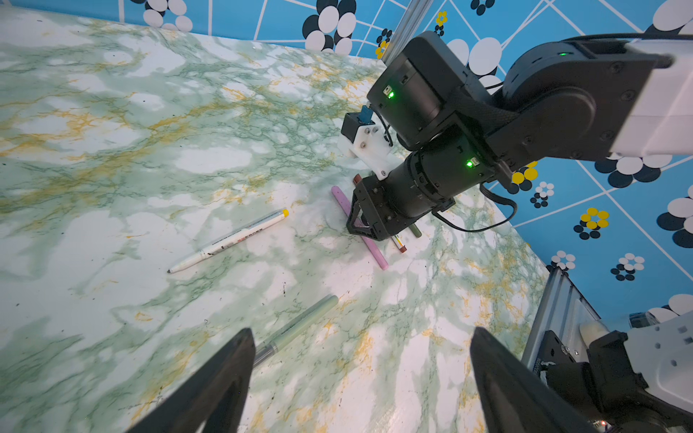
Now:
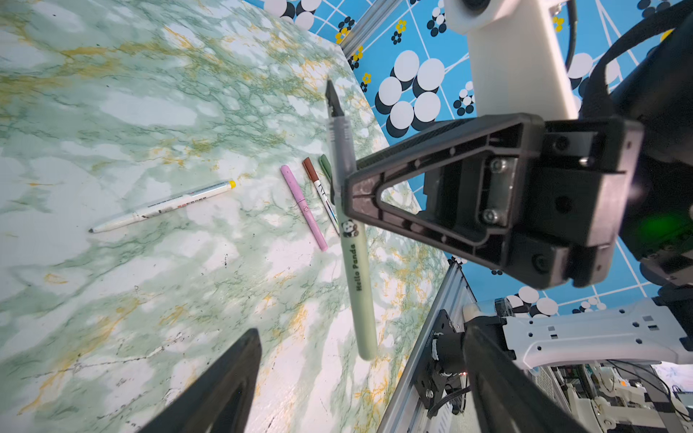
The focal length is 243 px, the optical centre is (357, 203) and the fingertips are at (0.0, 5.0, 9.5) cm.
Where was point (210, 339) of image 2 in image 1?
[273, 372]
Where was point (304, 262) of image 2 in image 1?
[364, 283]
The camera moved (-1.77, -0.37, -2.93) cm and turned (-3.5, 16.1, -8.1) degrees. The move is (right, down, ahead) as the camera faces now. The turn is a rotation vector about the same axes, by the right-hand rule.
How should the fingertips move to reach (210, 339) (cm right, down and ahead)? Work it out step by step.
Match in image 1: (273, 372)
Lens distortion: small
Without the rotation = (273, 372) rotated by (3.5, -16.1, 8.1) degrees = (165, 357)
Disparity in x = 165 - 210 = -45 px
Pixels from centre = 165 - 357 = -192 px
Depth = (focal length * move right - pixels from centre * move ahead) / disparity = (243 * (-1.77) - (-192) * (-2.93)) / (-45) = (-430.11 - 562.56) / (-45) = -992.67 / (-45) = 22.1 cm
Right of the camera ≈ -13.5 cm
Down from the camera ≈ 11.7 cm
From the fingertips = (right, down, depth) - fingertips = (-13.5, 11.7, 22.1) - (0.0, 5.0, 9.5) = (-13.5, 6.7, 12.6) cm
If I closed now, would that point be between the fingertips? no
